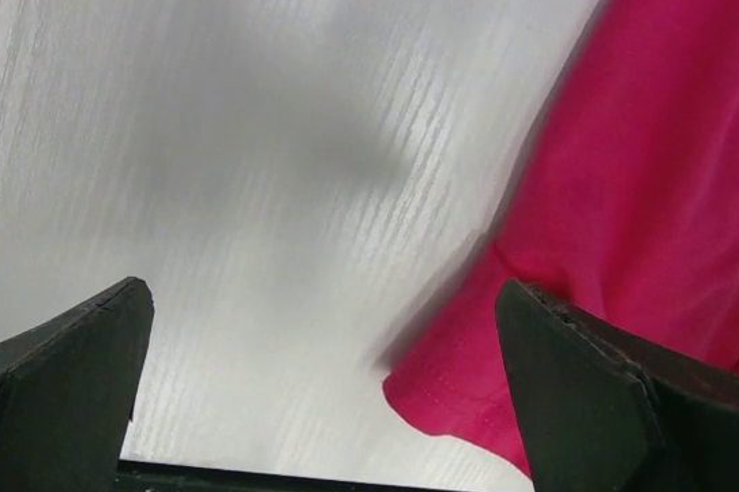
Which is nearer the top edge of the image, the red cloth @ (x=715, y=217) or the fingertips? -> the red cloth @ (x=715, y=217)
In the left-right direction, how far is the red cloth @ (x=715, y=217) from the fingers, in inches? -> 5.1 to the right
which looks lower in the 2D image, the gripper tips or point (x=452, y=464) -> point (x=452, y=464)
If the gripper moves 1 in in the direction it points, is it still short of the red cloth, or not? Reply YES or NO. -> YES
